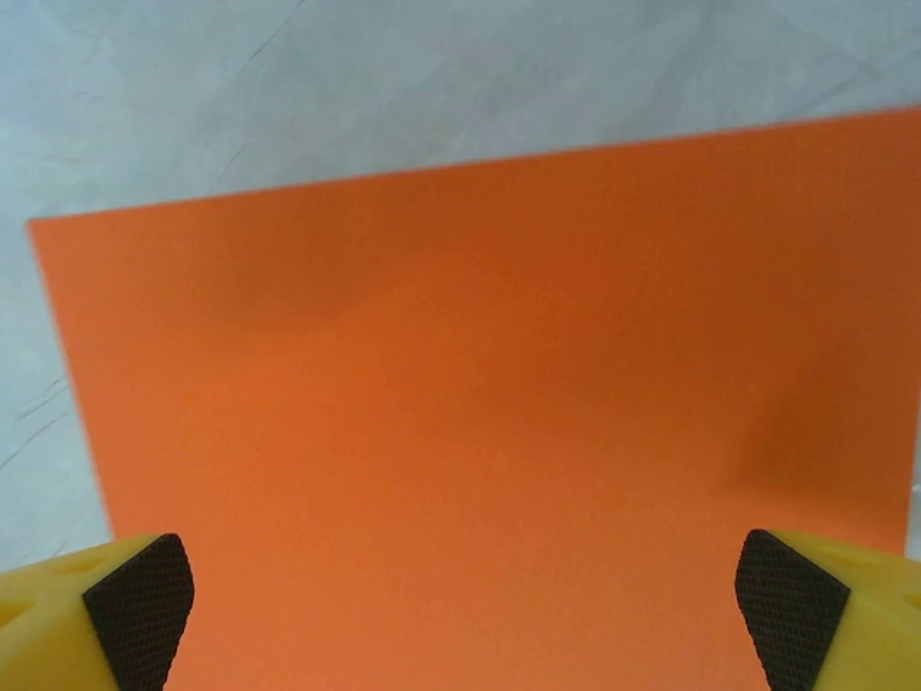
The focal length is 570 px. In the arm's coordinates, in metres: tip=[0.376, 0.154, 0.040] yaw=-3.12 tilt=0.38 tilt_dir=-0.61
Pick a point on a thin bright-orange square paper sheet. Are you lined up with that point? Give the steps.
Thin bright-orange square paper sheet: pixel (475, 405)
Spot straight below the gripper: (505, 480)
Error right in the image ≈ -0.006 m
Error up in the image ≈ 0.016 m
Image right, in the arm's axes = (cos(yaw), sin(yaw)) = (cos(-3.12), sin(-3.12)) = (-1.000, -0.022)
Image up, in the arm's axes = (-sin(yaw), cos(yaw)) = (0.022, -1.000)
Move = error right × image right + error up × image up = -0.006 × (-1.000, -0.022) + 0.016 × (0.022, -1.000) = (0.006, -0.016) m
Target = tip + move = (0.376, 0.154) + (0.006, -0.016) = (0.382, 0.138) m
Length of the move = √(0.006² + (-0.016)²) = 0.017 m
Lined up (within 0.02 m)? 0.017 < 0.02, so yes
